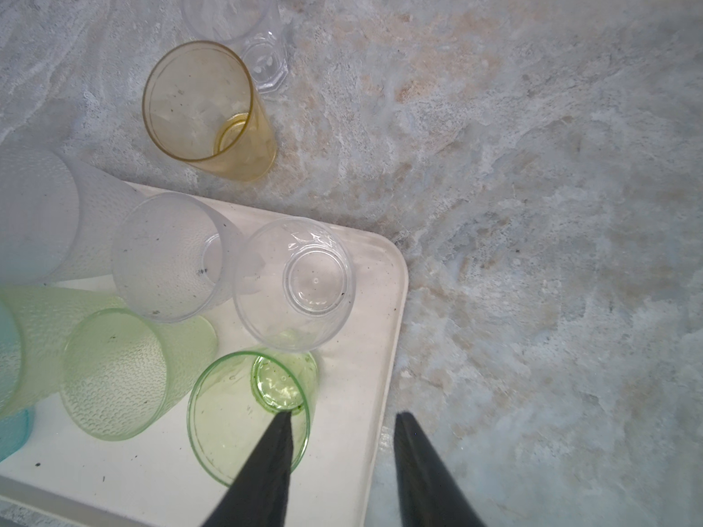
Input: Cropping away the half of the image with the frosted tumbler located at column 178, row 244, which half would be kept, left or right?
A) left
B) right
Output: B
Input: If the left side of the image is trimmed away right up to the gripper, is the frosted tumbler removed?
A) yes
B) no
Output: A
